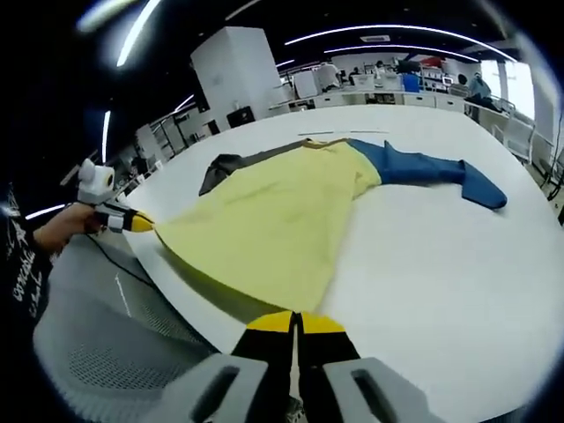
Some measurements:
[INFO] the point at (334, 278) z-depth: 16.3 centimetres
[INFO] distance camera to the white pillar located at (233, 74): 206.5 centimetres
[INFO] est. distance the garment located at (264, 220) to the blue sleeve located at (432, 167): 28.0 centimetres
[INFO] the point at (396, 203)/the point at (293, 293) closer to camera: the point at (293, 293)
